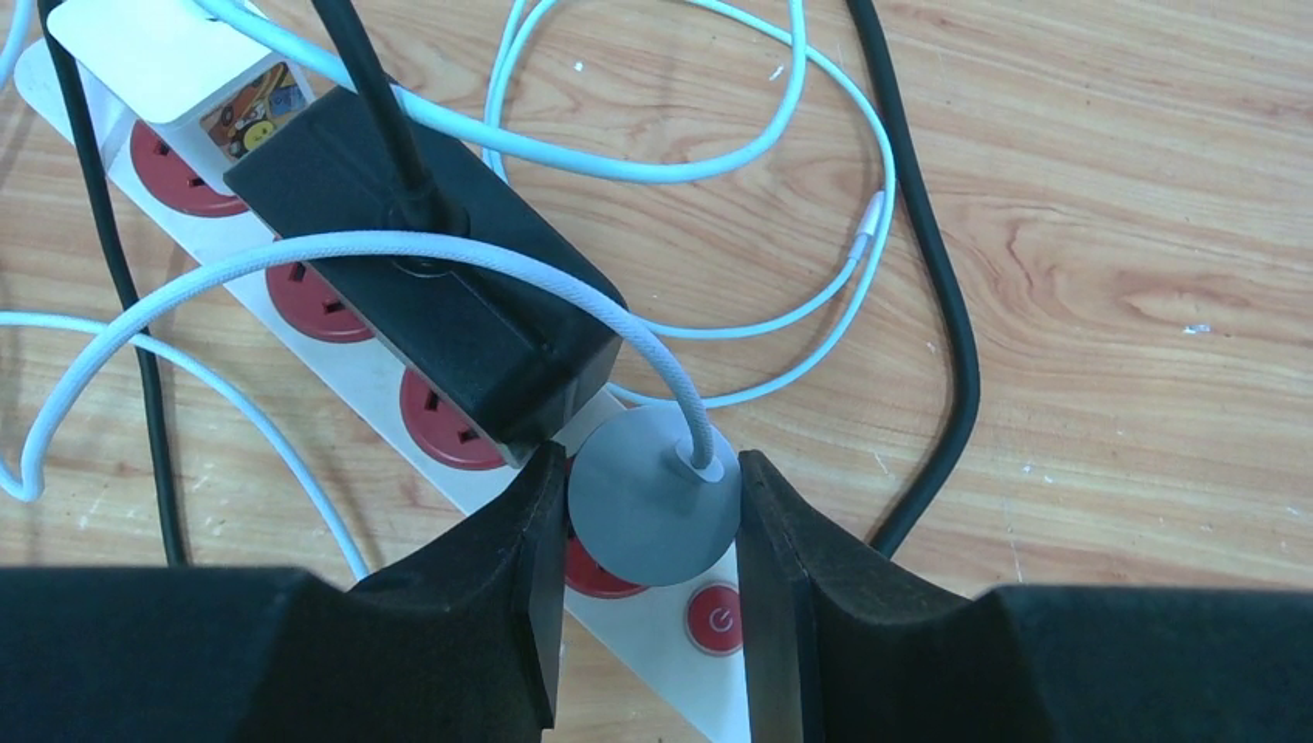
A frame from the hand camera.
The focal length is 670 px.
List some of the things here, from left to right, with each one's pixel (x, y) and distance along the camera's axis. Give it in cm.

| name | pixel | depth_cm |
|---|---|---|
| light blue cable | [277, 440] | 16.7 |
| black cable | [423, 206] | 9.9 |
| black power adapter | [516, 359] | 10.7 |
| white power strip | [649, 630] | 16.3 |
| light blue cable | [694, 455] | 12.4 |
| black cable | [965, 387] | 18.7 |

